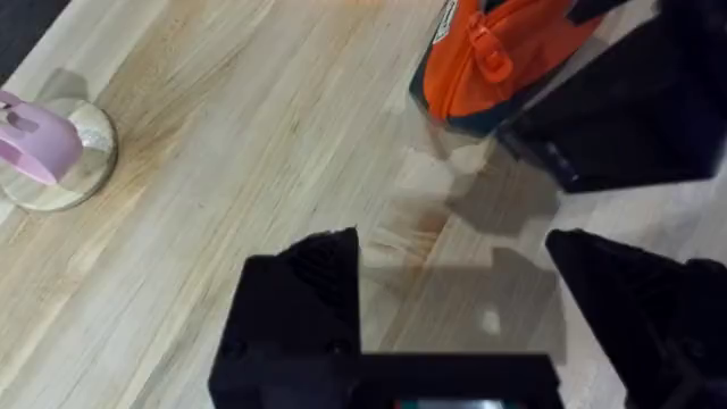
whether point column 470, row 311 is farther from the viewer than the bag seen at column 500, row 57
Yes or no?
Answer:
Yes.
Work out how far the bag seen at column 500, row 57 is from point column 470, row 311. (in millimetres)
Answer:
About 176 millimetres.
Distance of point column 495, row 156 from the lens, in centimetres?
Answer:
About 32.8 centimetres.
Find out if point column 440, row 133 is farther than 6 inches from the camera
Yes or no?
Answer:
Yes.
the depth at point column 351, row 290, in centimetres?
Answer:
About 13.0 centimetres.
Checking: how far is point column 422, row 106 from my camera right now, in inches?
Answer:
About 13.5 inches.
